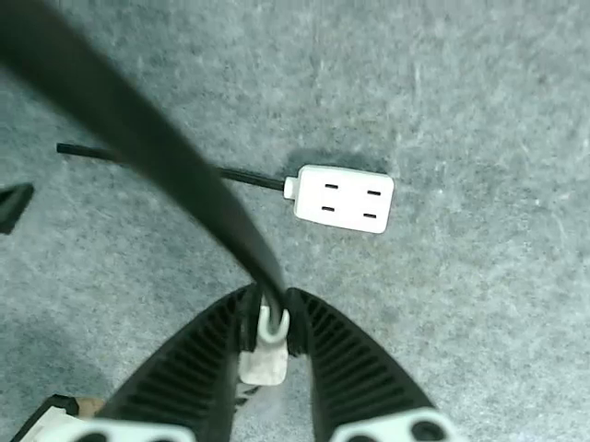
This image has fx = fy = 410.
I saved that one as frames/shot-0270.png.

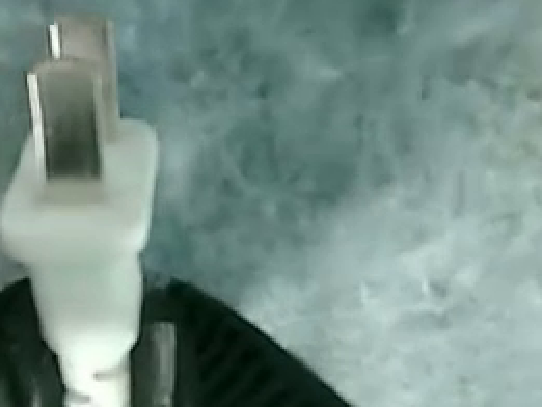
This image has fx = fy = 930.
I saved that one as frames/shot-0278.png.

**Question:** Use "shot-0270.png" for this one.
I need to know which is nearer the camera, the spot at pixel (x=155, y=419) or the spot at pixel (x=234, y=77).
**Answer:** spot at pixel (x=155, y=419)

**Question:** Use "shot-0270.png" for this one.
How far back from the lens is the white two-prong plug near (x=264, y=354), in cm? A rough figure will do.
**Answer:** 12

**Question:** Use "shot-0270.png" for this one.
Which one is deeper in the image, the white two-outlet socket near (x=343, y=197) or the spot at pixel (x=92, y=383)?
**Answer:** spot at pixel (x=92, y=383)

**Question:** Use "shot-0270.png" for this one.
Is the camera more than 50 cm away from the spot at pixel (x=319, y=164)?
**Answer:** Nope.

